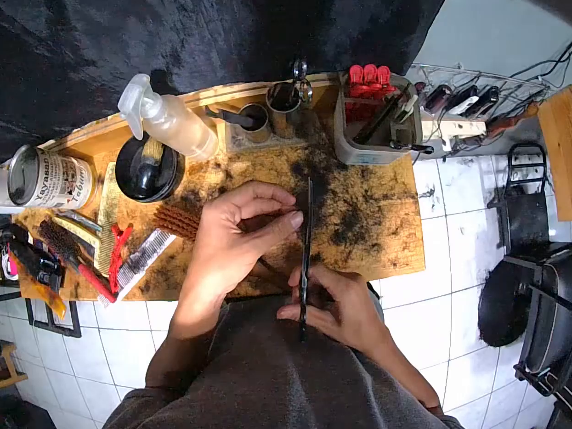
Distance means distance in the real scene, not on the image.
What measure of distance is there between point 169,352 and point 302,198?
25.8 cm

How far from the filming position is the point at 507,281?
1.186 metres

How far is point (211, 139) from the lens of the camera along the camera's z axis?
1.222 ft

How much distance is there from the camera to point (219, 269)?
0.784 feet

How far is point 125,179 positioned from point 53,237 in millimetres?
209

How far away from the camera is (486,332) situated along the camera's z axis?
119.7 centimetres

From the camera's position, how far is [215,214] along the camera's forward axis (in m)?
0.246

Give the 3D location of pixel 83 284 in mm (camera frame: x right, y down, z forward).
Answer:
(-346, 120, 382)

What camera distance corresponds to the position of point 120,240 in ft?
1.222

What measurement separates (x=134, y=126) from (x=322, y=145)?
0.810 ft

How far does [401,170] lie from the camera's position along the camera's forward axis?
378mm

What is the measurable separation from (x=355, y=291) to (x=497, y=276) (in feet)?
4.812

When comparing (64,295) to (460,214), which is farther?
(460,214)

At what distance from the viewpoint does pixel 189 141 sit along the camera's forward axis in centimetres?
33.7

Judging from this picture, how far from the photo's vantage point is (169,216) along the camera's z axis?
1.148ft

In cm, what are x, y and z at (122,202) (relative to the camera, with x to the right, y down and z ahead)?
(-25.4, -2.0, 38.7)

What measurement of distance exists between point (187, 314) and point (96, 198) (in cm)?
29.1

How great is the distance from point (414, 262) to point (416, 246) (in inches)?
0.89

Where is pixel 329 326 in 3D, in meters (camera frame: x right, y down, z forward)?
(0.047, 0.118, 0.280)
